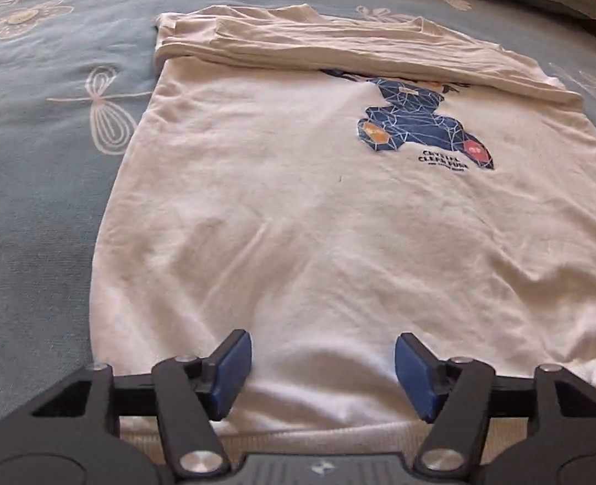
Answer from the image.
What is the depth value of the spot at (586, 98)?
0.422 m

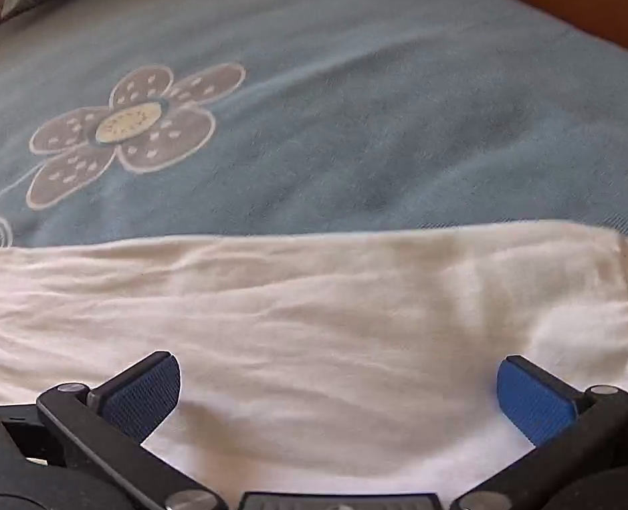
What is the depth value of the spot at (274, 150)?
0.237 m

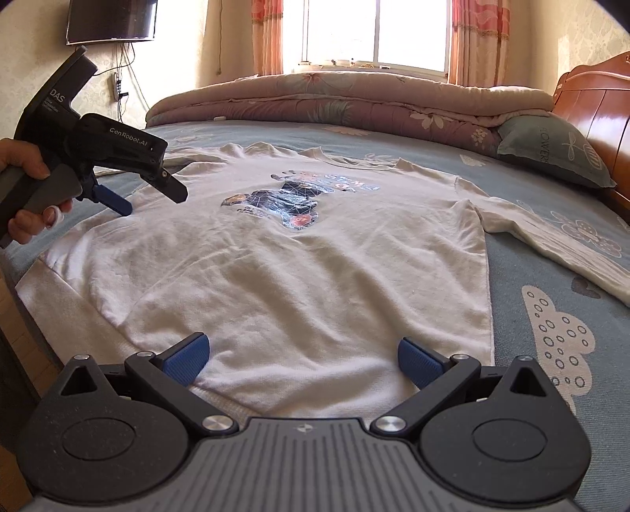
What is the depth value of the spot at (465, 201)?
0.279 m

